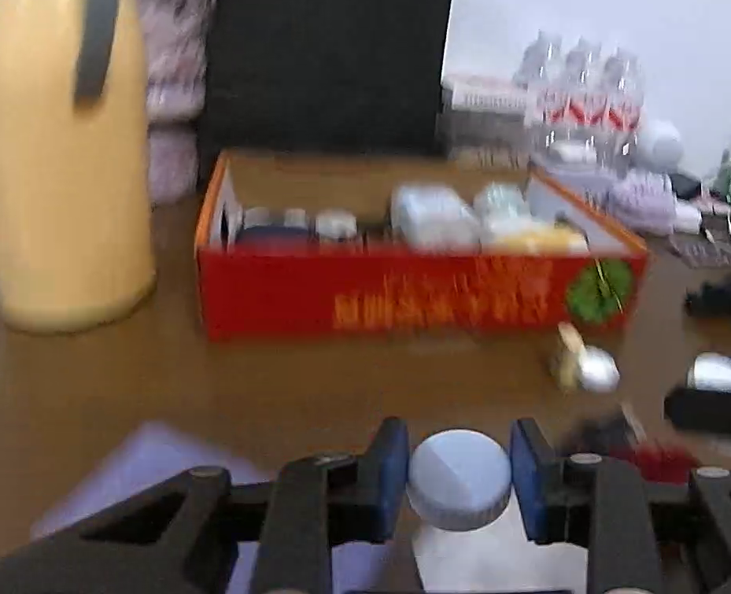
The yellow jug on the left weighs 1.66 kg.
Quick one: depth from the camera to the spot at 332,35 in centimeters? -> 57.2
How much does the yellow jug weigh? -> 1.66 kg
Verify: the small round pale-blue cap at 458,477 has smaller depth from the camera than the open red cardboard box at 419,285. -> Yes
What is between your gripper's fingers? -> A small, round, pale-blue cap-like object
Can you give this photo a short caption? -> A robot gripper works at a cluttered brown table with an open red box on it.
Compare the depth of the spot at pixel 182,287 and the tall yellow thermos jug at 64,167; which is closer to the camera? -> tall yellow thermos jug at 64,167
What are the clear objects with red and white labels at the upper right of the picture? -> Plastic bottles
